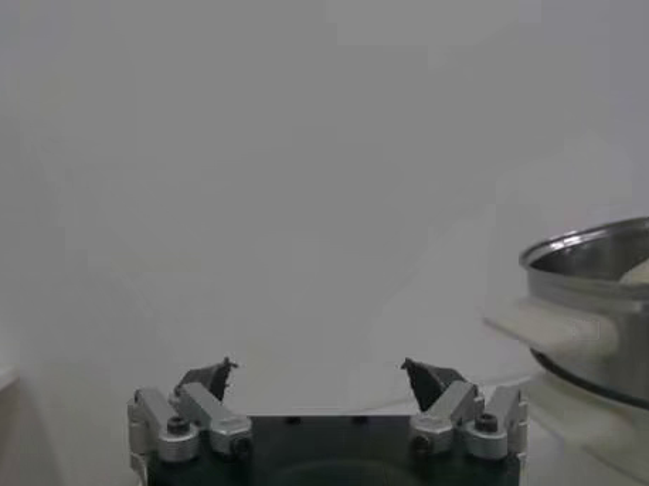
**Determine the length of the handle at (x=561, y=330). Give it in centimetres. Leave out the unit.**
8.7

